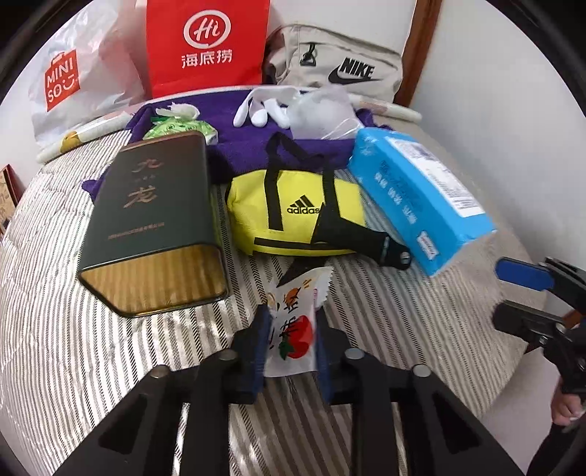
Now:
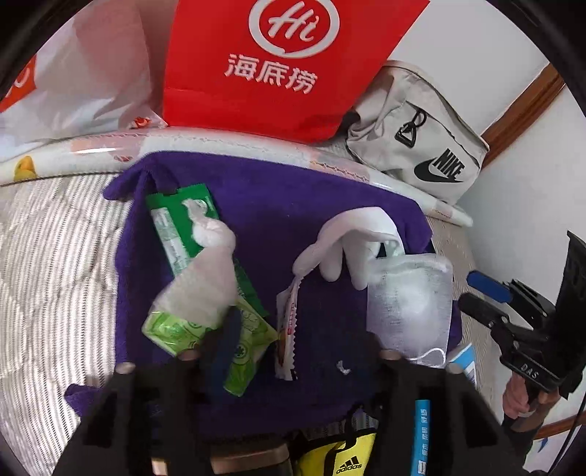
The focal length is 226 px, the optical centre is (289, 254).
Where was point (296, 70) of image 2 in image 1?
[219, 52]
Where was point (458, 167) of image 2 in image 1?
[367, 68]
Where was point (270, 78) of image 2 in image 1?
[207, 61]
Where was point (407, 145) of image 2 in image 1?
[312, 66]
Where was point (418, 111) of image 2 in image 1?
[310, 44]
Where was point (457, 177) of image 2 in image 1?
[371, 76]
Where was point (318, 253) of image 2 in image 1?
[242, 108]
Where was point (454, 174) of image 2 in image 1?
[367, 74]
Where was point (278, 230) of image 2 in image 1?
[225, 117]
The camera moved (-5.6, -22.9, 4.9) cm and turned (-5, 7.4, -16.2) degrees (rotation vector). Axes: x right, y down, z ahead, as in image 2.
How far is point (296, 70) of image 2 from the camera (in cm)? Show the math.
In image 1: (219, 52)
Lens distortion: too large to triangulate
Depth ~ 17.6 cm
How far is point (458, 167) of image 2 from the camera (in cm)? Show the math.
In image 1: (367, 68)
Lens distortion: too large to triangulate
Depth ~ 29.3 cm
